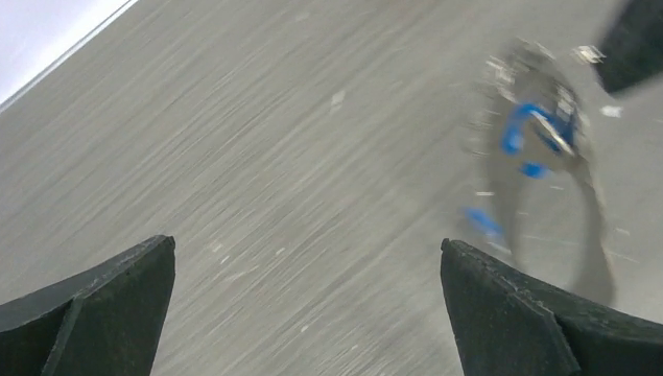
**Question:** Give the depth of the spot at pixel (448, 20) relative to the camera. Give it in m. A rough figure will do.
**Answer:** 0.45 meters

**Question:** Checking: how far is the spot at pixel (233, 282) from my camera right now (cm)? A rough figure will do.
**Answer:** 41 centimeters

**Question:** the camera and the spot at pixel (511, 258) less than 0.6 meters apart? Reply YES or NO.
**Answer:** YES

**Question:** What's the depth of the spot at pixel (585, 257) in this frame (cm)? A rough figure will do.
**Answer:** 35 centimeters

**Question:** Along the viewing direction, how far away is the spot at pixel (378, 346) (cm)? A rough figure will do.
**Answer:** 36 centimeters

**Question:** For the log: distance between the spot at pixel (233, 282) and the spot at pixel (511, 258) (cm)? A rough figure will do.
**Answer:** 24 centimeters

